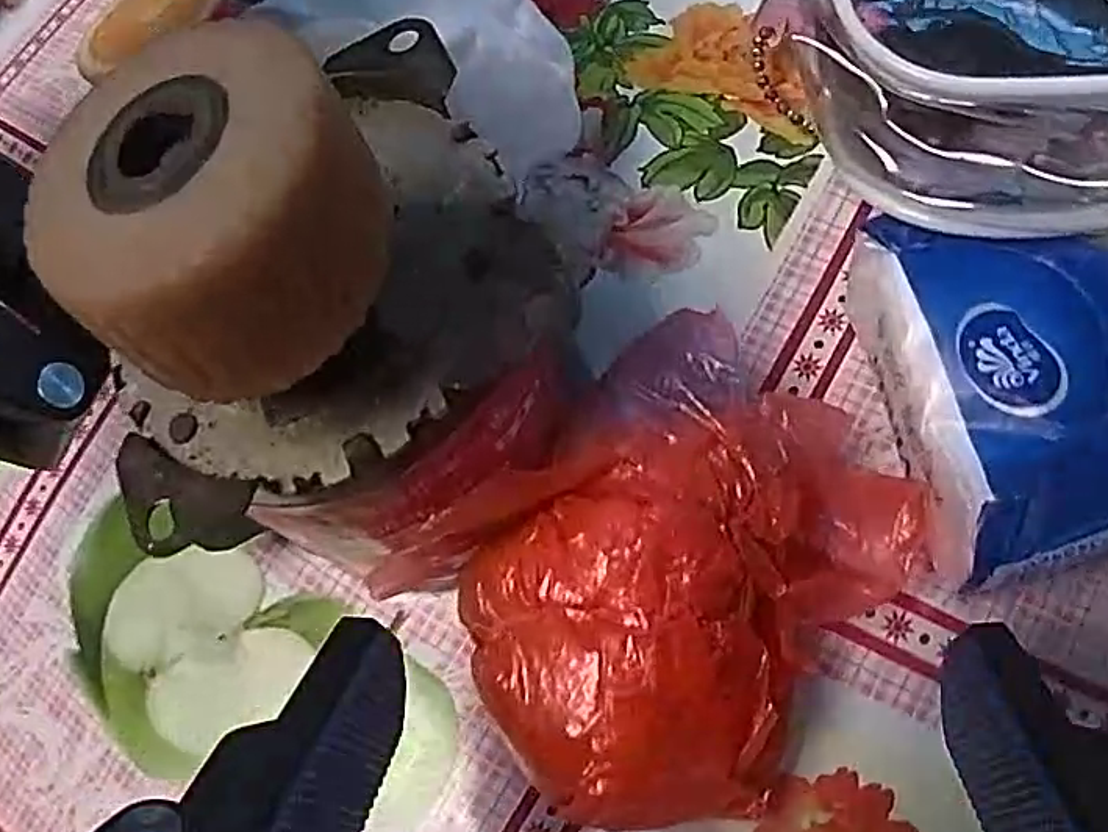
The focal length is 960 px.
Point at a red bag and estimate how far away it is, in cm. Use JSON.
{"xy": [644, 591], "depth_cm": 11.2}
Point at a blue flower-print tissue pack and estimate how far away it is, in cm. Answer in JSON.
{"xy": [1079, 394], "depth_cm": 12.5}
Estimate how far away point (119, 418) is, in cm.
17.1
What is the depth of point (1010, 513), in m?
0.121
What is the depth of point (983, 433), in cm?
12.6
